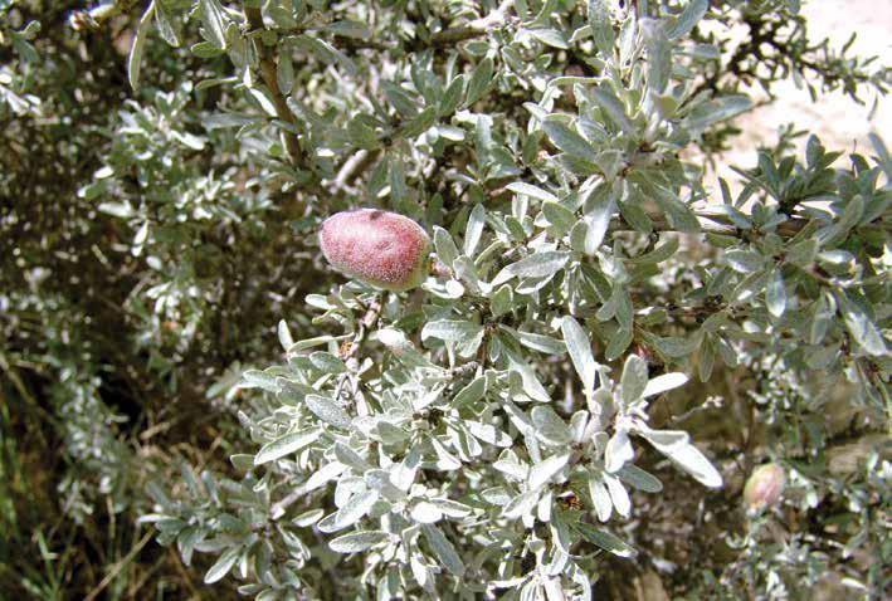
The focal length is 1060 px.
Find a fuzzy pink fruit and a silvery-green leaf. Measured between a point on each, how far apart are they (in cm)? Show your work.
Fuzzy pink fruit: pixel (376, 248), depth ≈ 22.5 cm
Silvery-green leaf: pixel (580, 353), depth ≈ 21.3 cm
Gap across the image ≈ 4.7 cm
Depth gap = 22.5 - 21.3 = 1.2 cm
Straight-line distance = √(gap across the image² + depth gap²) = √(4.7² + 1.2²) = 4.9 cm
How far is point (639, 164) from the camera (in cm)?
20.1
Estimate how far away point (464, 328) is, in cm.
22.5
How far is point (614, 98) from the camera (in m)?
0.194
